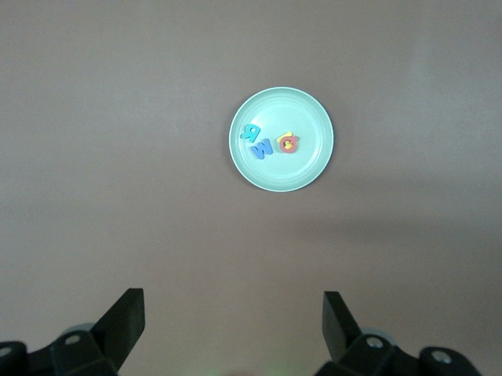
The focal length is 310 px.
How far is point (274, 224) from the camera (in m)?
0.640
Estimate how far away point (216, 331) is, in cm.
68.9
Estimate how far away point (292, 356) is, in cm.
68.9
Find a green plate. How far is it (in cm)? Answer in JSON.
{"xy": [285, 164], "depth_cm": 61.2}
